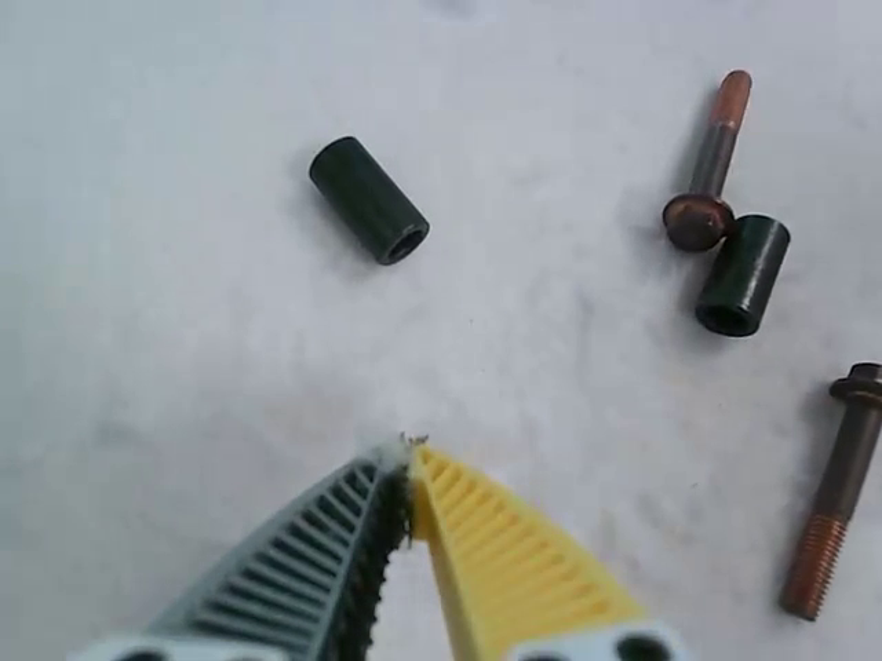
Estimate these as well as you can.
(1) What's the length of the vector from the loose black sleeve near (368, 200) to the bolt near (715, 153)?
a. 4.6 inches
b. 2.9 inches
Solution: a. 4.6 inches
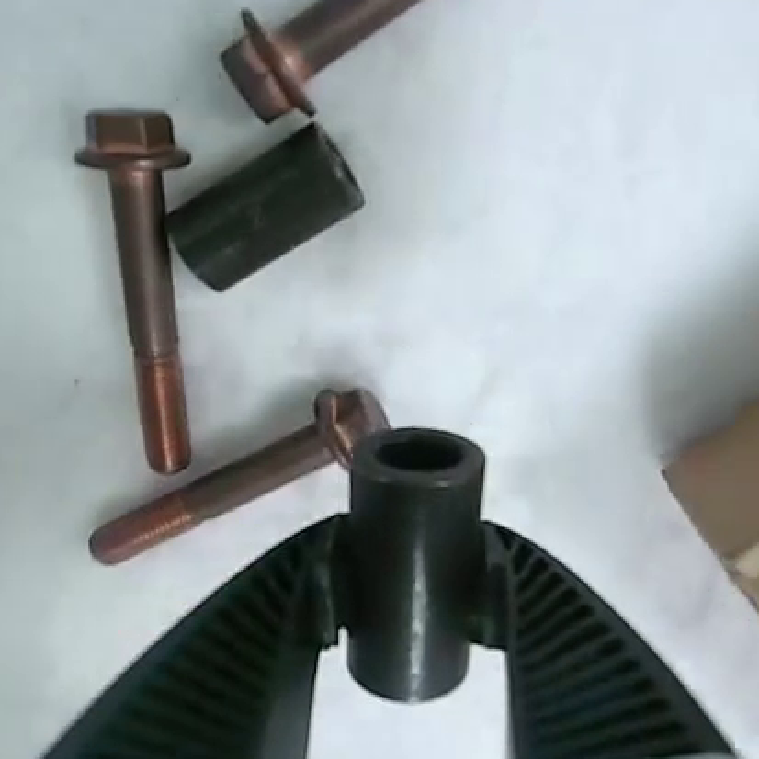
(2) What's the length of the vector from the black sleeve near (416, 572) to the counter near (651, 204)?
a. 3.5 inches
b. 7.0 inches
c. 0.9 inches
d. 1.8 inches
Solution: a. 3.5 inches
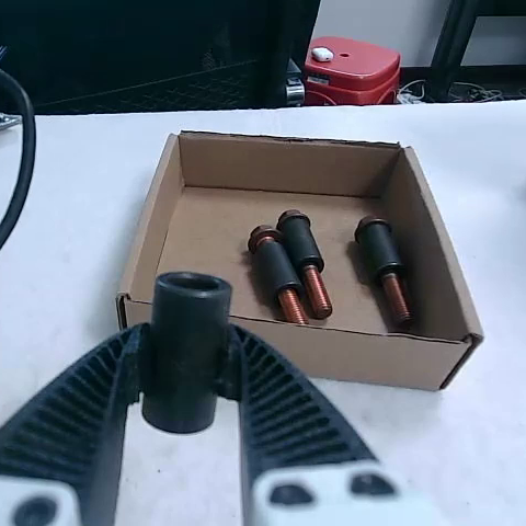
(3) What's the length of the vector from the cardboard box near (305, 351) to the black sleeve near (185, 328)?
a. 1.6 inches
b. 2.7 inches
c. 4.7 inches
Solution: c. 4.7 inches
